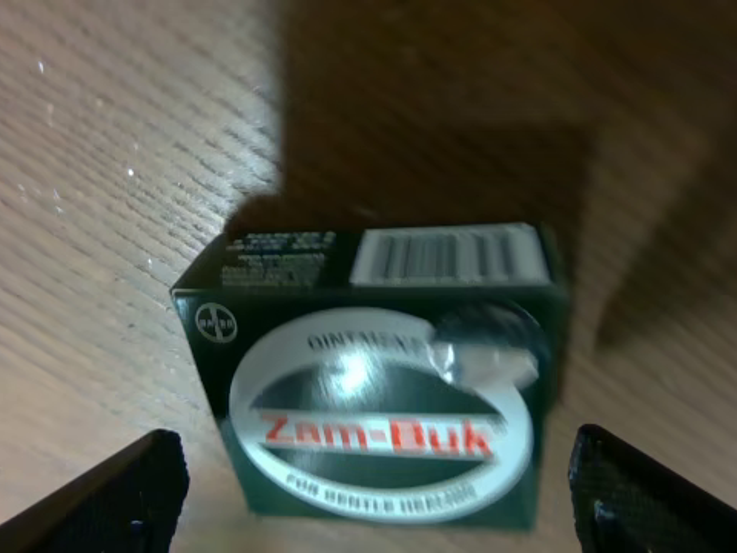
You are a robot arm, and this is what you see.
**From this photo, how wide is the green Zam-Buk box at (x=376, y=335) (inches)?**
about 2.5 in

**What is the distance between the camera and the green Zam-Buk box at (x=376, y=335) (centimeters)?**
about 8.1 cm

